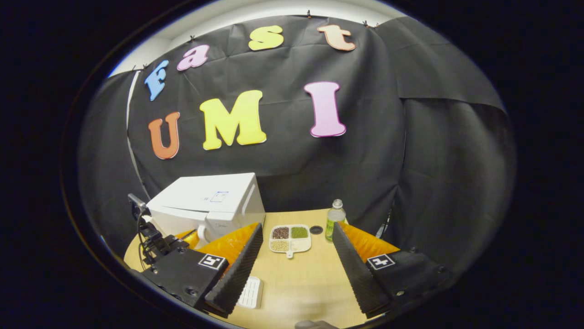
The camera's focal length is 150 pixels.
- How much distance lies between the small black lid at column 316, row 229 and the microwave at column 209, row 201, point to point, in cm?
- 42.0 cm
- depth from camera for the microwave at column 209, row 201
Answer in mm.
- 387 mm
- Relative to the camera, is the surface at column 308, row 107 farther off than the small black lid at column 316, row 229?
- yes
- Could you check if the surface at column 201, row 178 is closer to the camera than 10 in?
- no
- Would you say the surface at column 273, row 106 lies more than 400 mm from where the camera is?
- yes
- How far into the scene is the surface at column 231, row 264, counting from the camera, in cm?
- 6.8 cm
